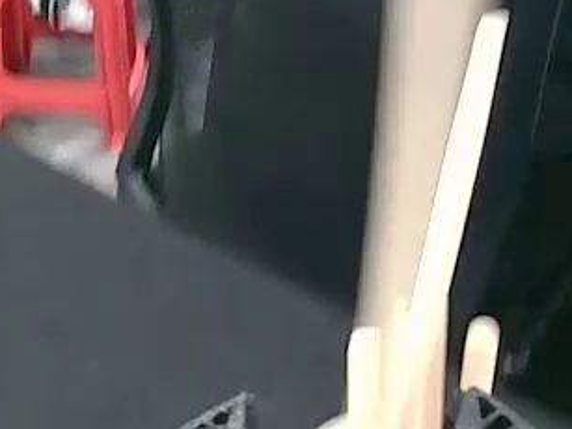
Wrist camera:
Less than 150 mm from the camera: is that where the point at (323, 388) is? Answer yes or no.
no
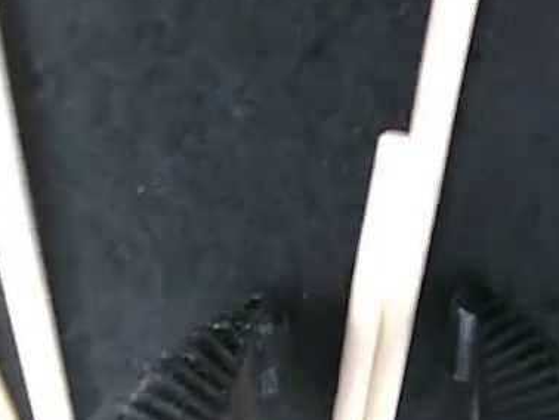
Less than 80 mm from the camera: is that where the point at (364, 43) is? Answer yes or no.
no
